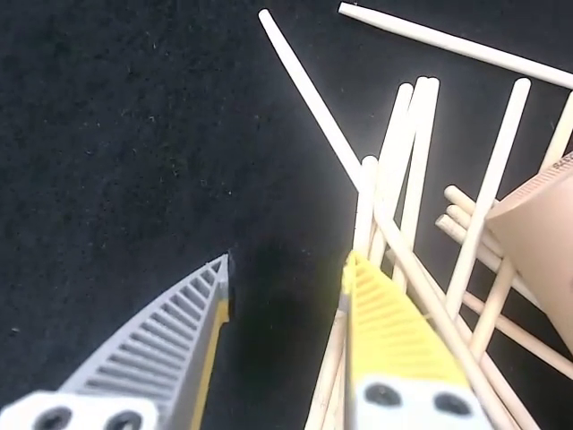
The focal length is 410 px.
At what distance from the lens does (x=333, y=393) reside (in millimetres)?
140

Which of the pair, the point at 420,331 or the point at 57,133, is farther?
the point at 57,133

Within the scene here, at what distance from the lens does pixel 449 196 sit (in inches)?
6.33

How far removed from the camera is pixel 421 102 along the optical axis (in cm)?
16.8

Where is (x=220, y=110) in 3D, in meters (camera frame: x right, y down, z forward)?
(-0.022, -0.039, 0.162)

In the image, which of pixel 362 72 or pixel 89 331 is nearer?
pixel 89 331

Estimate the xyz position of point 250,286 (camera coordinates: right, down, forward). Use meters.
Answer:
(-0.009, 0.028, 0.148)

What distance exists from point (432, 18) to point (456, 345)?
0.137 metres

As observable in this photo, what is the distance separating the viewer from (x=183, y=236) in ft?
0.492

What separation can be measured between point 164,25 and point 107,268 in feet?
0.327

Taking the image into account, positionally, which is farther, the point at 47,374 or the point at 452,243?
the point at 452,243

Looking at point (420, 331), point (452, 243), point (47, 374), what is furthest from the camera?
point (452, 243)

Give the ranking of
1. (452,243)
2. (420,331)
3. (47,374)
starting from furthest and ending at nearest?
(452,243) > (47,374) > (420,331)

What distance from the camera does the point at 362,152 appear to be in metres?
0.163

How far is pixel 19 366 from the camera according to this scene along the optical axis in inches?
5.37

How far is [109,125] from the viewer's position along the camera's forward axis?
0.156m

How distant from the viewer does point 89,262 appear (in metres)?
0.145

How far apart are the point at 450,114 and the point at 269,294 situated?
105 mm

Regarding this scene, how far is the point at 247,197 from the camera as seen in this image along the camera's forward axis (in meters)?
0.155

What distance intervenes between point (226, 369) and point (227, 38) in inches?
5.06

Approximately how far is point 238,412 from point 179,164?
9.1 cm

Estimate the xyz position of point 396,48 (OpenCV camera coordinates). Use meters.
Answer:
(0.051, -0.068, 0.174)

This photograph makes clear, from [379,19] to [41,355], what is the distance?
0.603ft
